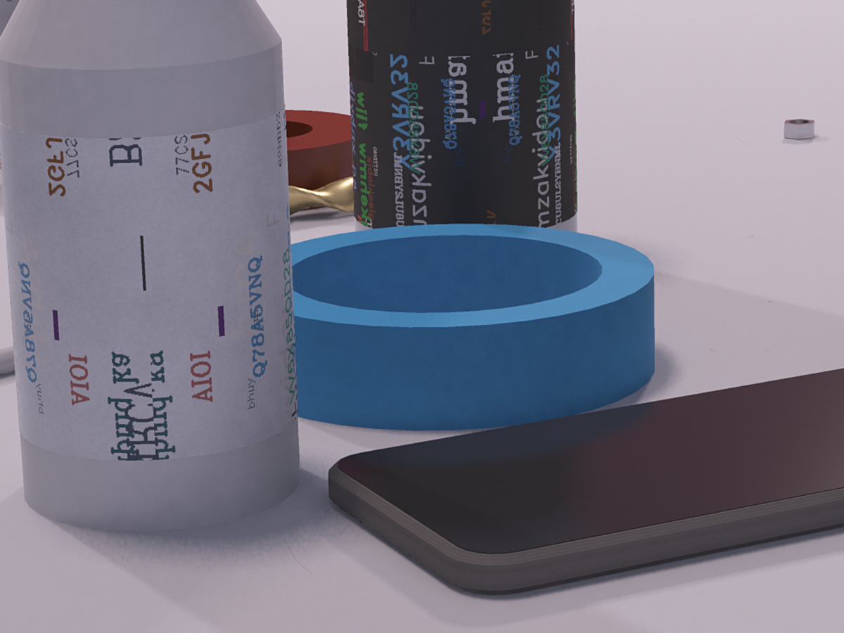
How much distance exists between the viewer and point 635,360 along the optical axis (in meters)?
0.64

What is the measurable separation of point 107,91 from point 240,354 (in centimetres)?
6.1

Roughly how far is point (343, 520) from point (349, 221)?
271 millimetres

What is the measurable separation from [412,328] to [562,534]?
100mm

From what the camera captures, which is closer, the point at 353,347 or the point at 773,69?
the point at 353,347

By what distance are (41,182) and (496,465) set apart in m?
0.11

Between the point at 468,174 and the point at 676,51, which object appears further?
the point at 676,51

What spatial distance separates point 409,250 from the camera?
697mm

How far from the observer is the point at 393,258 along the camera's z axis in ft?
2.29

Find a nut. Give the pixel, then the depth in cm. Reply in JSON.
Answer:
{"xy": [799, 129], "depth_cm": 91.9}

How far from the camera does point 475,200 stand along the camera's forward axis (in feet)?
2.40

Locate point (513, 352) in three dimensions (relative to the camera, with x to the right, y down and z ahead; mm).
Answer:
(20, 8, 616)

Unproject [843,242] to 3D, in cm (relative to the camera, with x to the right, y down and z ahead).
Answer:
(11.9, -2.1, 77.9)

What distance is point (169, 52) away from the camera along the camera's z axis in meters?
0.54

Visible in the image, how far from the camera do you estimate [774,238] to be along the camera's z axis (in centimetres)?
78.6

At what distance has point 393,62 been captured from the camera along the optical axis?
0.73 m

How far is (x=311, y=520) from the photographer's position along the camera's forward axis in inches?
22.13

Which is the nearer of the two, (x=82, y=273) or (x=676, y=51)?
(x=82, y=273)
